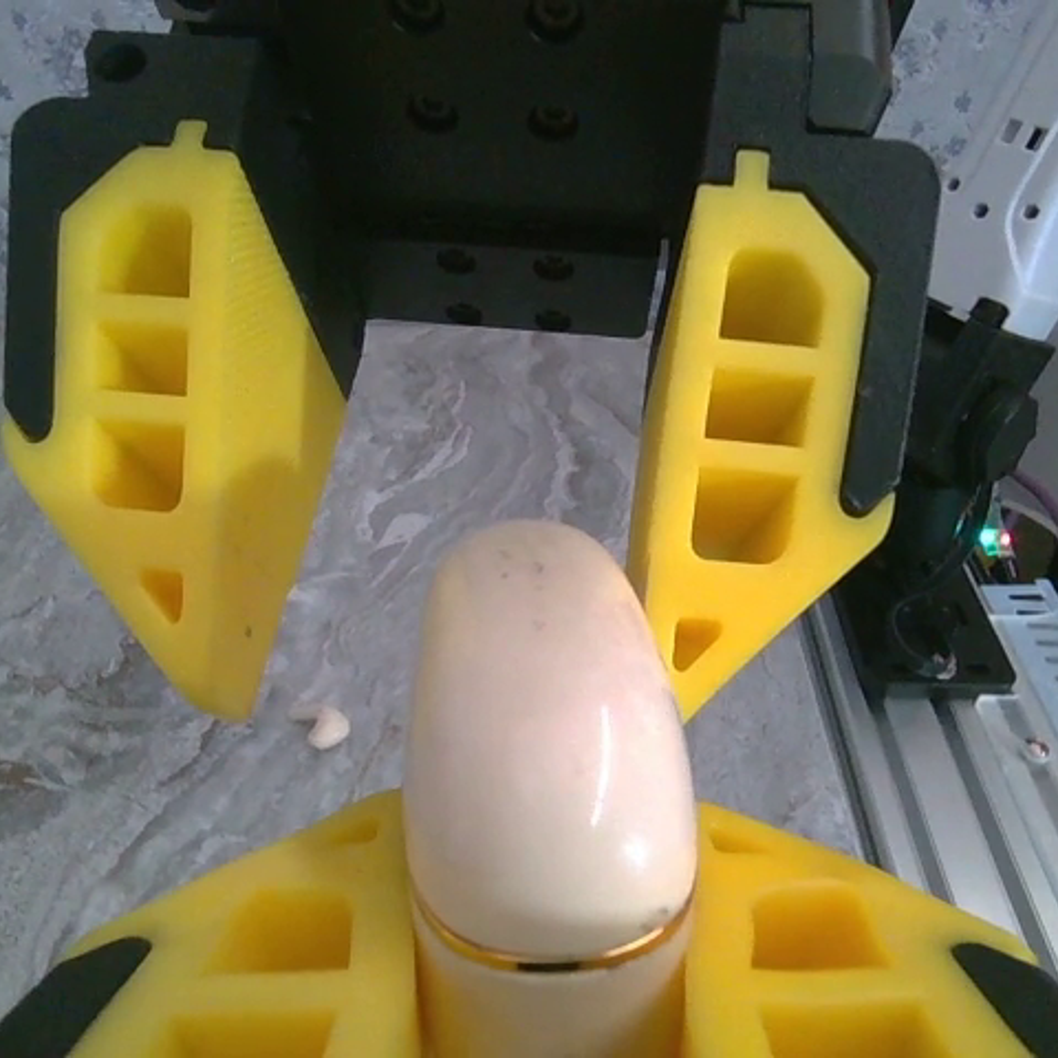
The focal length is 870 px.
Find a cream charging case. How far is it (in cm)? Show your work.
Pixel: (545, 750)
Edges: (402, 789), (693, 789)
Apparent size = 693 - 402 = 291 px
True size ~ 2.2 cm
Depth = focal length * true size / apparent size = 870 * 2.2 / 291 = 6.6 cm
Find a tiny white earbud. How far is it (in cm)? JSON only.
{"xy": [325, 726], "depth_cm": 36.6}
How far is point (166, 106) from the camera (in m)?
0.095
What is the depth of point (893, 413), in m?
0.092
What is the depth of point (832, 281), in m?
0.091
